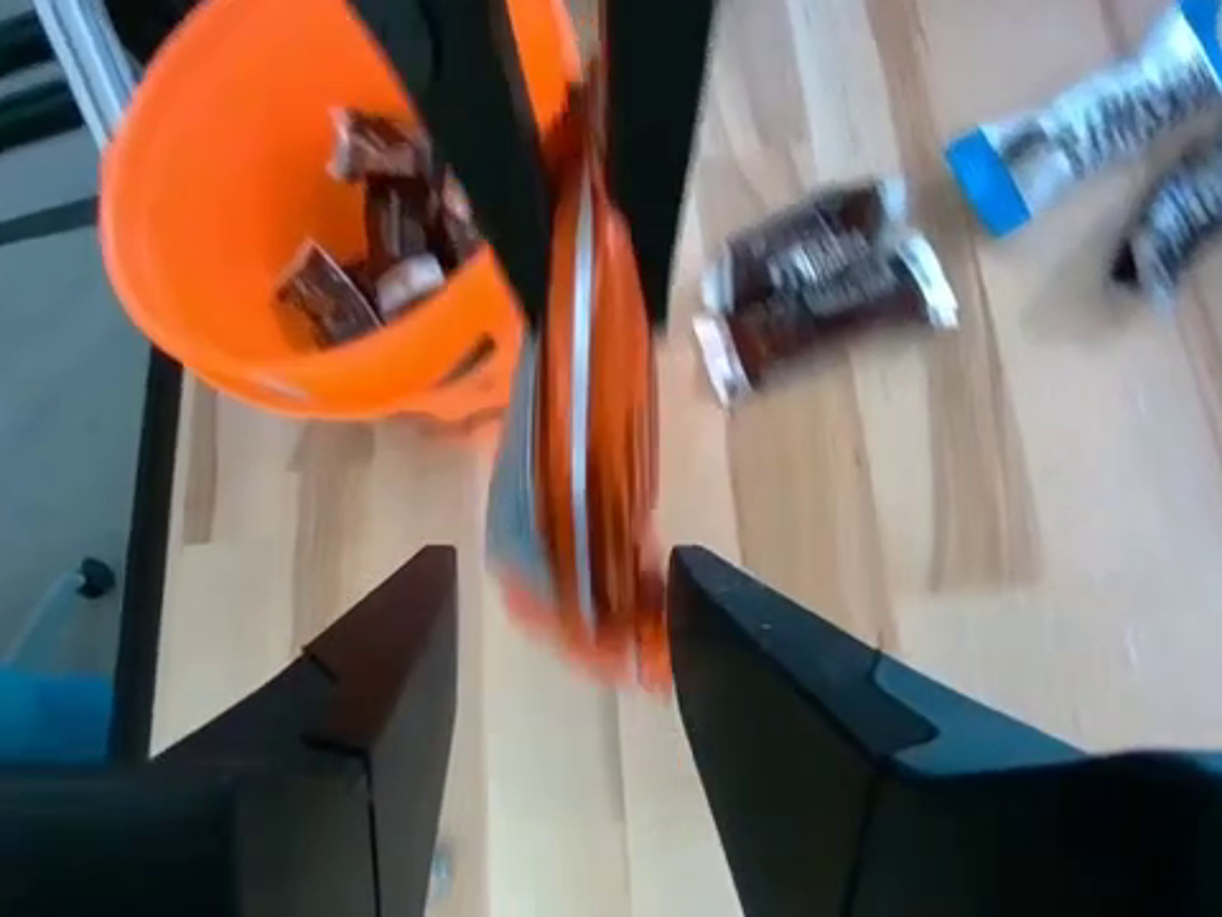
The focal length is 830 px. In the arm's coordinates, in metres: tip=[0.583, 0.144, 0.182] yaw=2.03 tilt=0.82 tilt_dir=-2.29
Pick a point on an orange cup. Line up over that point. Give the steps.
Orange cup: at (268, 233)
Spot straight below the gripper: (585, 594)
Gap right in the picture: about -0.142 m
Gap up in the picture: about 0.163 m
Picture right, in the arm's axes = (cos(yaw), sin(yaw)) = (cos(2.03), sin(2.03)) = (-0.443, 0.896)
Picture up, in the arm's axes = (-sin(yaw), cos(yaw)) = (-0.896, -0.443)
Move = gap right * picture right + gap up * picture up = -0.142 * (-0.443, 0.896) + 0.163 * (-0.896, -0.443) = (-0.083, -0.199) m
New position = tip + move = (0.583, 0.144) + (-0.083, -0.199) = (0.500, -0.055) m
Distance to move = sqrt((-0.083)^2 + (-0.199)^2) = 0.216 m
Lined up before moving (within 0.02 m)? 0.216 >= 0.02, so no
